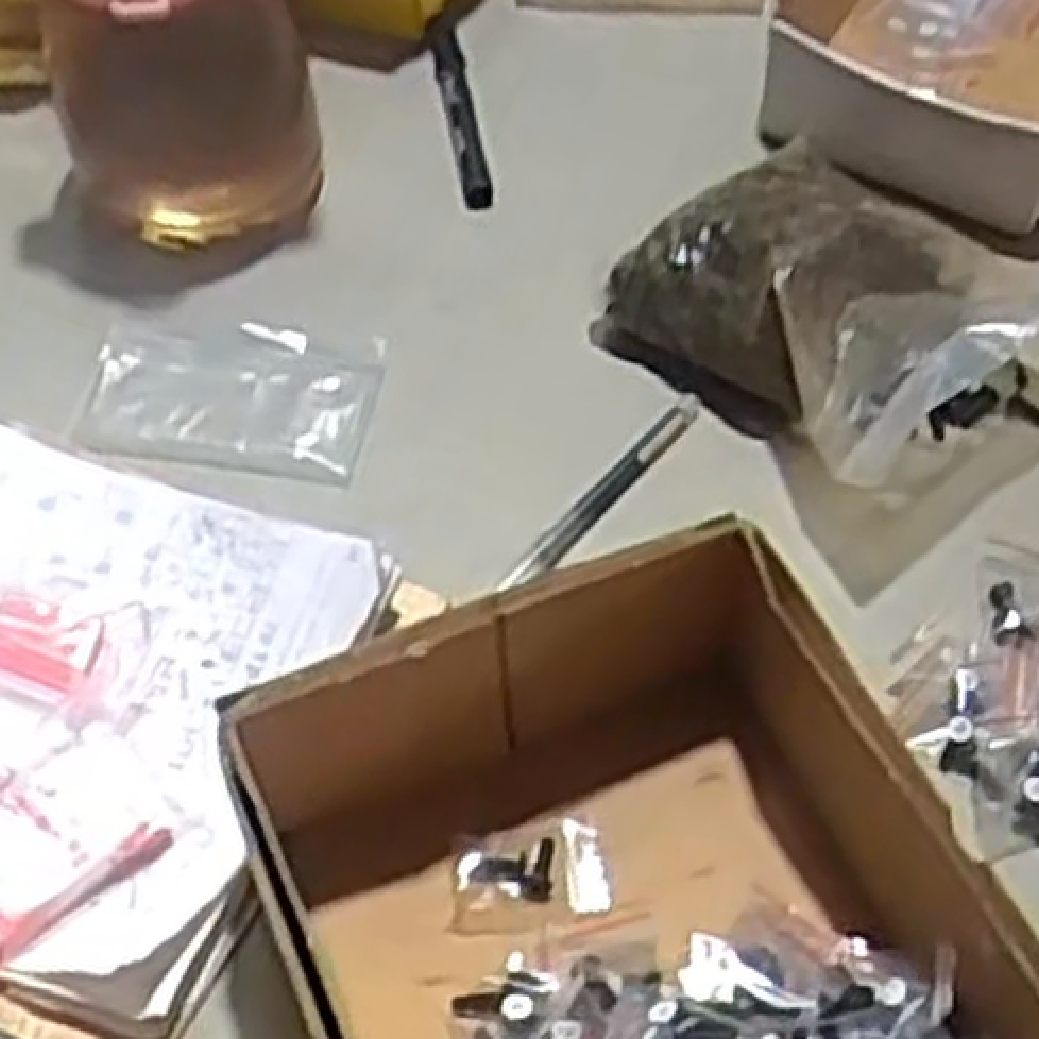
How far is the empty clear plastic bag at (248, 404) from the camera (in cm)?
74.4
